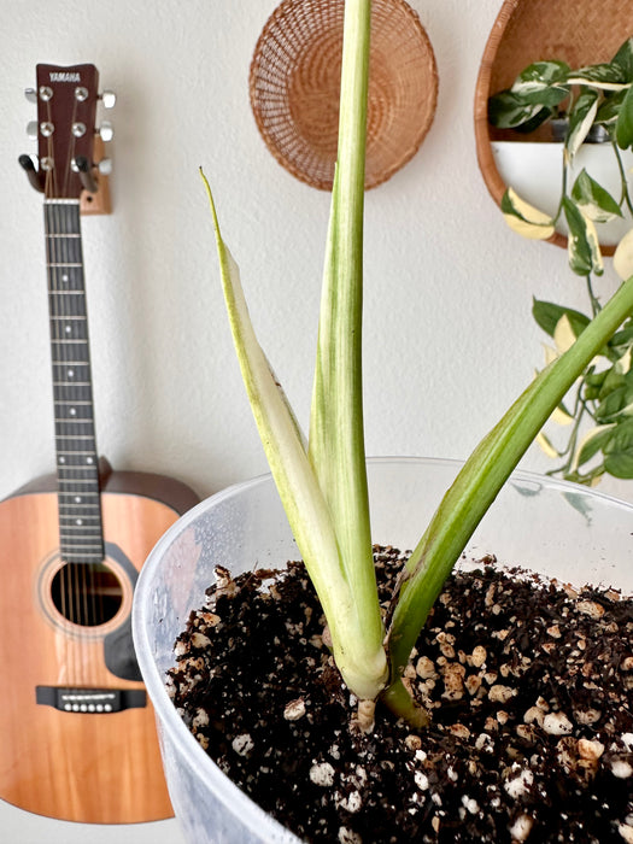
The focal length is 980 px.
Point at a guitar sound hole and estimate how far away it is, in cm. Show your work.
Pixel: (86, 593)
Opposite edges: (52, 582), (119, 605)
Span in the image = √((119 - 52)² + (605 - 582)²) = 71 px
Actual span ≈ 10.2 cm
Depth = focal length · actual span / span in the image = 980 · 10.2 / 71 = 140.8 cm
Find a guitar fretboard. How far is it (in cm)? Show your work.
Pixel: (72, 387)
Opposite edges: (62, 203), (83, 561)
Span in the image = √((83 - 62)² + (561 - 203)²) = 359 px
Actual span ≈ 48.7 cm
Depth = focal length · actual span / span in the image = 980 · 48.7 / 359 = 132.9 cm
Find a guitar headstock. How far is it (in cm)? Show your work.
Pixel: (65, 129)
Opposite edges: (60, 198), (71, 66)
Span in the image = √((71 - 60)² + (198 - 66)²) = 132 px
Actual span ≈ 16.9 cm
Depth = focal length · actual span / span in the image = 980 · 16.9 / 132 = 125.5 cm
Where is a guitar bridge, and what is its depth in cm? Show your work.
Pixel: (91, 699)
Opposite edges: (35, 697), (146, 701)
Span in the image = √((146 - 35)² + (701 - 697)²) = 111 px
Actual span ≈ 15.6 cm
Depth = focal length · actual span / span in the image = 980 · 15.6 / 111 = 137.7 cm
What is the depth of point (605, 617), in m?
0.73
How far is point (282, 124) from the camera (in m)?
1.30
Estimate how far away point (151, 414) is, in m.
1.44
